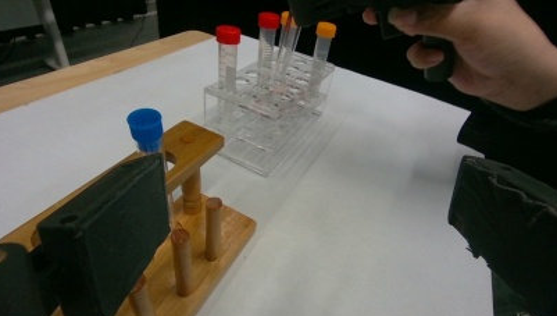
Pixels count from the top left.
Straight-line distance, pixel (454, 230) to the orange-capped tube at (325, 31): 0.243 m.
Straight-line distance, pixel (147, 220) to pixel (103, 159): 0.258 m.
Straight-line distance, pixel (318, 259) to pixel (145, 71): 0.370 m.
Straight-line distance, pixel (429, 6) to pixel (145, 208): 0.229 m.
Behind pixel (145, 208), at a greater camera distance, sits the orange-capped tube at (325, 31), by 0.254 m.
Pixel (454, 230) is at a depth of 0.285 m.
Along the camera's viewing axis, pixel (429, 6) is 0.211 m out.
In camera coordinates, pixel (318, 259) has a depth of 0.242 m.
